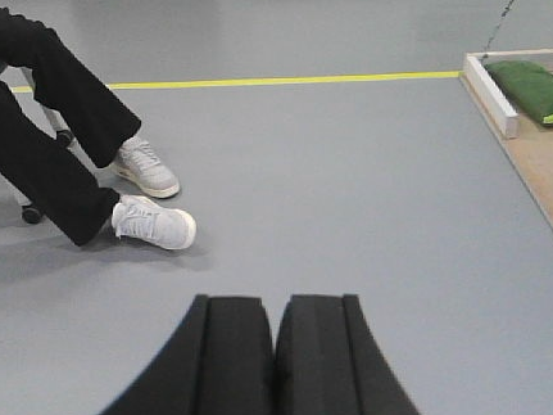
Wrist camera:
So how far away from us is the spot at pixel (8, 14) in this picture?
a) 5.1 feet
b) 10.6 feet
a
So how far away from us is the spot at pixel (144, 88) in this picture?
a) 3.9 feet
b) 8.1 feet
b
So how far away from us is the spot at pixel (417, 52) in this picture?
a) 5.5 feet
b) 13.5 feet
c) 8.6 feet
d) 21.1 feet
c
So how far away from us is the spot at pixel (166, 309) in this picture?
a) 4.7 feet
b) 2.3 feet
a
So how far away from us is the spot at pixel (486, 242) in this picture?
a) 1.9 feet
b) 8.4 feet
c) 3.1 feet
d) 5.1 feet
d
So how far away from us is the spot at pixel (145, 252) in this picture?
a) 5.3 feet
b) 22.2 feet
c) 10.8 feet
a
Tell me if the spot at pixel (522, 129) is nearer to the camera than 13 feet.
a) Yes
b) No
a
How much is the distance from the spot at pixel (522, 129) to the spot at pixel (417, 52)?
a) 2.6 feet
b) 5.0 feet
a
